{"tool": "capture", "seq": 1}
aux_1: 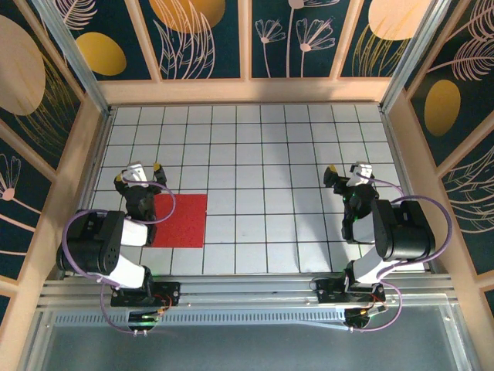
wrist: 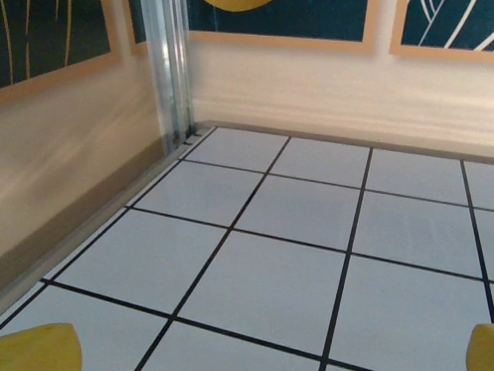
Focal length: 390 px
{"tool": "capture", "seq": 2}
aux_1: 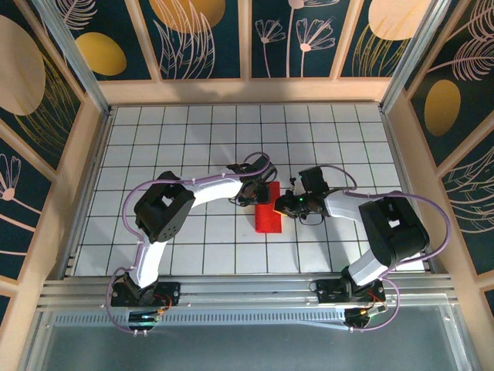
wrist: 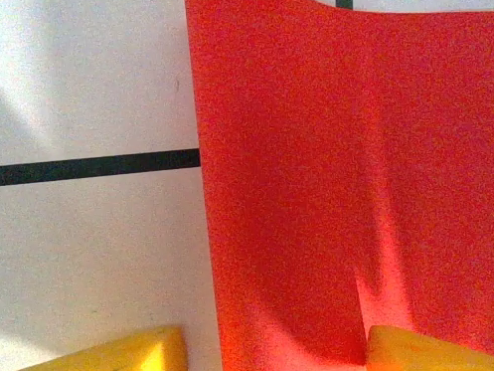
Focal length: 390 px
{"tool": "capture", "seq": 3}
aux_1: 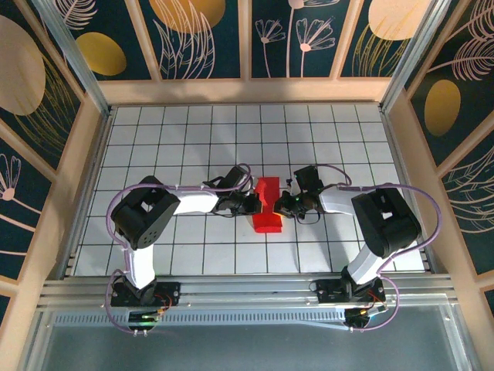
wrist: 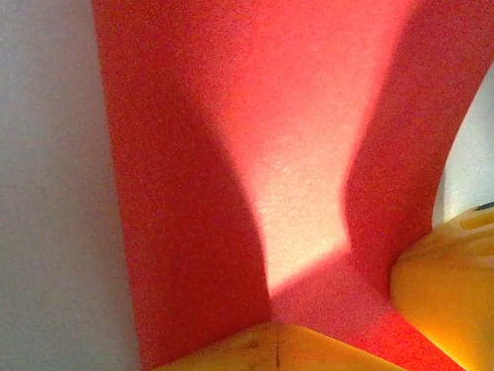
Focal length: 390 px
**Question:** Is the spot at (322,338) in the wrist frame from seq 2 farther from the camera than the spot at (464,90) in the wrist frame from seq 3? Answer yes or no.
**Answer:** No.

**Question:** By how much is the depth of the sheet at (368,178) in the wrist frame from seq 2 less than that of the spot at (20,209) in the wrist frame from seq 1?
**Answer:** 25.9 cm.

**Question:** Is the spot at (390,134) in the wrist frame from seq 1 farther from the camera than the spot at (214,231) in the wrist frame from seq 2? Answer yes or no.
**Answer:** Yes.

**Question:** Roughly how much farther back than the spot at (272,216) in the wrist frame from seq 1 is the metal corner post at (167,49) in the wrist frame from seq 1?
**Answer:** 14.4 cm.

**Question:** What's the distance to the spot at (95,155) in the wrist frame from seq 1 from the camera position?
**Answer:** 42.9 cm.

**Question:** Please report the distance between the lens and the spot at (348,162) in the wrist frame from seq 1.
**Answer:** 43.2 cm.

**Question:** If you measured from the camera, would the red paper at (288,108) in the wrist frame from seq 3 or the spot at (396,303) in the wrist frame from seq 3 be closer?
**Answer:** The red paper at (288,108) in the wrist frame from seq 3.

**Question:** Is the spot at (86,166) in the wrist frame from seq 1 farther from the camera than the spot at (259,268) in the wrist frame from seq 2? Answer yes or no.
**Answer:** Yes.

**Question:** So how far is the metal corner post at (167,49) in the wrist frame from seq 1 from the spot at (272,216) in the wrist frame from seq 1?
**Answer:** 27.0 cm.

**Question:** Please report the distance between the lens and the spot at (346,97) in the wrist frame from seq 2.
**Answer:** 8.7 cm.

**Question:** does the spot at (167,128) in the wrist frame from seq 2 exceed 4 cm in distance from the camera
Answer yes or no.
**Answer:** Yes.

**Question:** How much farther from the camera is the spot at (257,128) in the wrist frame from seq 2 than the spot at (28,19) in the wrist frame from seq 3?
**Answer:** 2.1 cm.

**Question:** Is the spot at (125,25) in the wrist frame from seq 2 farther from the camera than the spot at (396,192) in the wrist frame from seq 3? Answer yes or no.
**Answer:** No.

